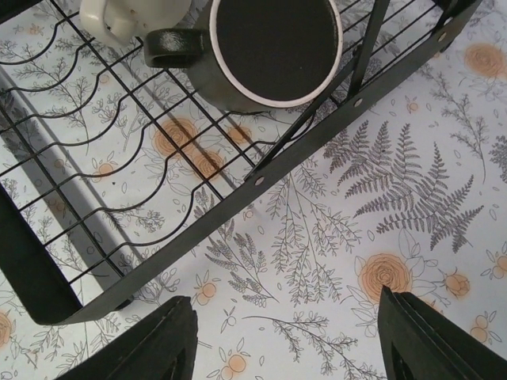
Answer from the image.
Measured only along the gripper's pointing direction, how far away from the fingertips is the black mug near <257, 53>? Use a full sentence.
To be level with the black mug near <257, 53>, the gripper must still advance 135 mm.
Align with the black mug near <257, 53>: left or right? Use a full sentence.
Compared with the jaws, the black mug near <257, 53> is off to the left.
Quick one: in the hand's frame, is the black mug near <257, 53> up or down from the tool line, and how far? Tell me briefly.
Go 61 mm up.
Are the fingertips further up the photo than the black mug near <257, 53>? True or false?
False.
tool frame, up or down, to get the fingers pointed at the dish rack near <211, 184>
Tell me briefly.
You'd move down.
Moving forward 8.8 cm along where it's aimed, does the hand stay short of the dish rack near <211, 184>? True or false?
true
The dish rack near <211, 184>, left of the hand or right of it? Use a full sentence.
With the gripper as reference, the dish rack near <211, 184> sits to the left.
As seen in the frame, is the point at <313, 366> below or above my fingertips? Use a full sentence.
The point at <313, 366> appears below the fingertips in the frame.
